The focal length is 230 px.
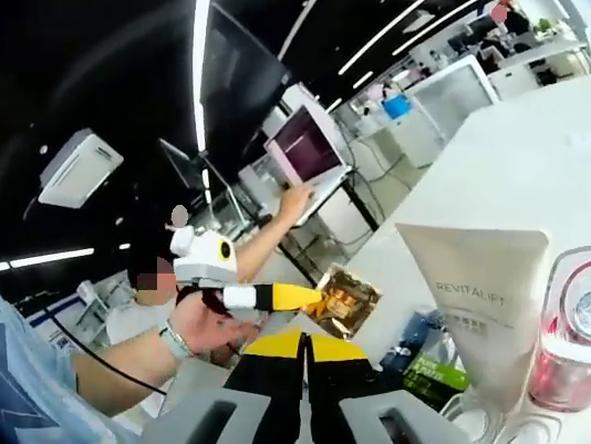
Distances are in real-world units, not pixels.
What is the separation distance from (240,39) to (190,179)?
0.948 metres

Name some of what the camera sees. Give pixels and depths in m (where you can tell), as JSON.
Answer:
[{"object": "laptop", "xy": [308, 153], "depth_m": 0.759}, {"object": "gold sachet", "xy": [349, 300], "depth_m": 0.208}, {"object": "pink bottle", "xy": [590, 336]}, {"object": "white tube", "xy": [485, 302], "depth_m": 0.057}]

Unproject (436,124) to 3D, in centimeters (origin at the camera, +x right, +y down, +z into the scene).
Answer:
(76.0, -53.6, 102.4)

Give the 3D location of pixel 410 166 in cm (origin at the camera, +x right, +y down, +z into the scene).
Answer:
(168.5, -82.7, 310.0)

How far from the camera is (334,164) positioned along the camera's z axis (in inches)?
27.40

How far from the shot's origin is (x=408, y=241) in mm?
84

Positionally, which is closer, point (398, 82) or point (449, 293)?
point (449, 293)

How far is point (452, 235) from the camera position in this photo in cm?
6.0

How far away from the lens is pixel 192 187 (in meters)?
1.208

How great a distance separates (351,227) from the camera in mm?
2038

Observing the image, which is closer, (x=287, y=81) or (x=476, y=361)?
(x=476, y=361)

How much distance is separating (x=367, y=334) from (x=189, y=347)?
23.4cm

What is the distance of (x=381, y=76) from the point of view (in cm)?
413.0

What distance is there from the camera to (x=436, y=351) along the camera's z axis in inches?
7.14

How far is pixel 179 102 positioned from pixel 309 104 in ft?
8.016

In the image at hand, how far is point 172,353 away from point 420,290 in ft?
1.121

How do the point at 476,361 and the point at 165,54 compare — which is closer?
the point at 476,361

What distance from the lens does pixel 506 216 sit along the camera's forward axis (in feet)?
0.797
